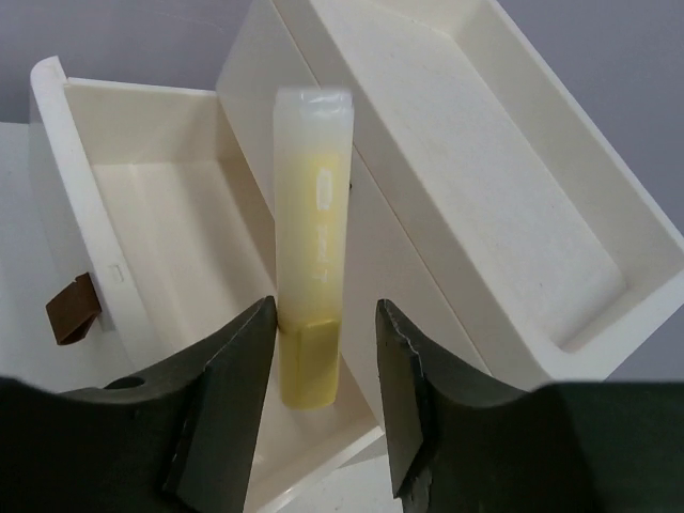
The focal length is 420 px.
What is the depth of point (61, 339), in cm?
18.9
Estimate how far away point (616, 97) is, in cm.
37.3
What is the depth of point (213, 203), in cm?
30.7
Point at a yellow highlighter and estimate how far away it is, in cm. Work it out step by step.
Position in the image: (313, 246)
Endpoints: (313, 88), (313, 408)
Size in pixels = 408 - 88 = 320 px
True size ≈ 10.9 cm
Distance from the camera = focal length * true size / size in pixels = 420 * 10.9 / 320 = 14.3 cm
